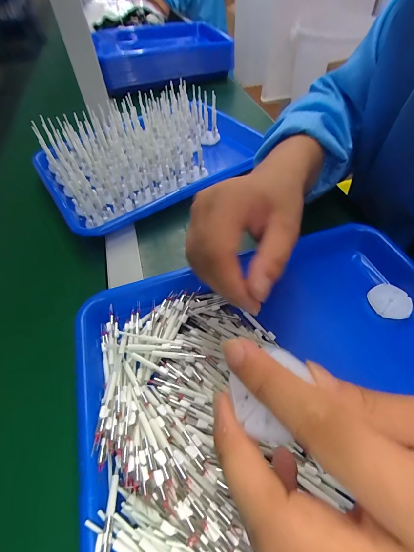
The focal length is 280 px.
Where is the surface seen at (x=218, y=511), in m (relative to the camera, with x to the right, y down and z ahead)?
(0.007, 0.137, 0.161)

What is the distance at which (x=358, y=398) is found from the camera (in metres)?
0.120

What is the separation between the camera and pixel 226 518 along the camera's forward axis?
0.159 m

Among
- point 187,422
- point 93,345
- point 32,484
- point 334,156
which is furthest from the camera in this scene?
point 32,484

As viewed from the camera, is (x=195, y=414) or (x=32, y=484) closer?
(x=195, y=414)

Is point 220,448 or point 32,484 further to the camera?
point 32,484

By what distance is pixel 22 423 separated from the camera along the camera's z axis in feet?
2.240

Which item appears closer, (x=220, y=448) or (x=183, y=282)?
(x=220, y=448)

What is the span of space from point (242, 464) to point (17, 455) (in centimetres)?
79.4

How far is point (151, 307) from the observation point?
11.26 inches

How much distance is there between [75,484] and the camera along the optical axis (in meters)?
0.680

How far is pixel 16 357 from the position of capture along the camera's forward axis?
69.2 centimetres

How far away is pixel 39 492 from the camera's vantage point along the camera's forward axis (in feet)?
2.113

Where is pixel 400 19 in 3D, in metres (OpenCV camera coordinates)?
(0.161, -0.213, 0.231)

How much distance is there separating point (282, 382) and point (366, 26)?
8.564 feet

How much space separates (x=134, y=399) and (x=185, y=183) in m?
0.301

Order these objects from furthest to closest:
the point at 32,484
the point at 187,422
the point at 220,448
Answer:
the point at 32,484
the point at 187,422
the point at 220,448

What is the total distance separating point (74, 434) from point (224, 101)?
942mm

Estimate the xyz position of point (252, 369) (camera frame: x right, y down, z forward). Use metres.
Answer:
(0.019, 0.039, 0.115)

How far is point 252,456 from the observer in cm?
11.4

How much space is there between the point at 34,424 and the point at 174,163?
714 mm

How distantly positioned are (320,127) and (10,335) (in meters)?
0.778

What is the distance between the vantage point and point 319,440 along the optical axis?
0.095 m
